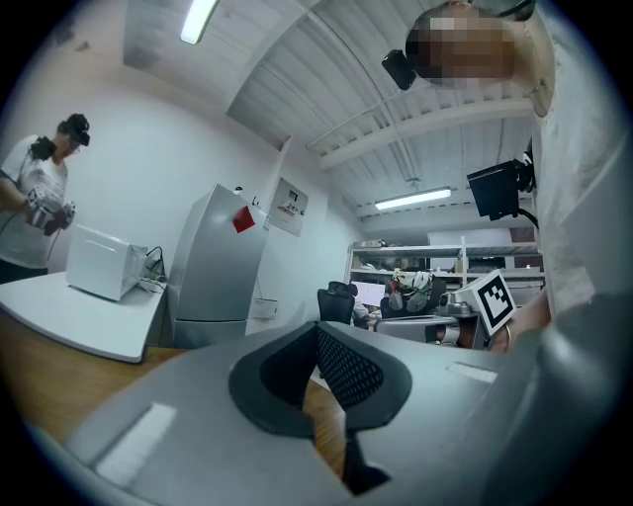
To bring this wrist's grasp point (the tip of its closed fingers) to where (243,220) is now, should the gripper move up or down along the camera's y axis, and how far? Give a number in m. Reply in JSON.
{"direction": "up", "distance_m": 0.268}

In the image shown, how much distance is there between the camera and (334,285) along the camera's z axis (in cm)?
179.8

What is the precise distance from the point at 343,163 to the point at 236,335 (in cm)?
262.9

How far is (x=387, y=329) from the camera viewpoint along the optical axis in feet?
0.544

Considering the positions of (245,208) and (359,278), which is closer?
(245,208)

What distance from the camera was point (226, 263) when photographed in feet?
2.898

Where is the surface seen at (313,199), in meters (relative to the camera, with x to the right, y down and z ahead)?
(-0.057, -0.745, 2.044)

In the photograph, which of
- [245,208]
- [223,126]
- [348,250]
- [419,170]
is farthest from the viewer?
[348,250]

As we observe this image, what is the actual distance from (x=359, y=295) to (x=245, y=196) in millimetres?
2147

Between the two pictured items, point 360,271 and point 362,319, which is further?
point 360,271

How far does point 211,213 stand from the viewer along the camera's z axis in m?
0.775

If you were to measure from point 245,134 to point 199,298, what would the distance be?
75.82 inches

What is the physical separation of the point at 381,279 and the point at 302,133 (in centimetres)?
298.3

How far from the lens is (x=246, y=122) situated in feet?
4.874

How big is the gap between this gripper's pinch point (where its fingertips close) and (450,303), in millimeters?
210

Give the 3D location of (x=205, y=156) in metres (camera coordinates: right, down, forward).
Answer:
(-1.167, -0.995, 1.185)

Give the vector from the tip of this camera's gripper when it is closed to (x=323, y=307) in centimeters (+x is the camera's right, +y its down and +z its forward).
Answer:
(7.7, 64.8, 167.6)

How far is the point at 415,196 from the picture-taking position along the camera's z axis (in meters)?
1.900

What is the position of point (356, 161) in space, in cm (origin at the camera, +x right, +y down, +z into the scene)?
(62.6, -143.1, 211.7)

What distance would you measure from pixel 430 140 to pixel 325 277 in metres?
2.567

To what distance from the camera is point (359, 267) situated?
2981mm

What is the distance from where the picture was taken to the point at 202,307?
743mm

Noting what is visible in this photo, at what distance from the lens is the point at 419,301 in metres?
0.870

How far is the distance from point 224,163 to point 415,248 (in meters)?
3.049

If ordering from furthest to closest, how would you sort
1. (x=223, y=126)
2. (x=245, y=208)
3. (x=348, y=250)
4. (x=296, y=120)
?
1. (x=348, y=250)
2. (x=296, y=120)
3. (x=223, y=126)
4. (x=245, y=208)

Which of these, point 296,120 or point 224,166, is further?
point 296,120

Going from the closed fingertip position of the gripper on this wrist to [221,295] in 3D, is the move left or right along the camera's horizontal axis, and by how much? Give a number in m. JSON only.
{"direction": "left", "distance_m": 0.629}
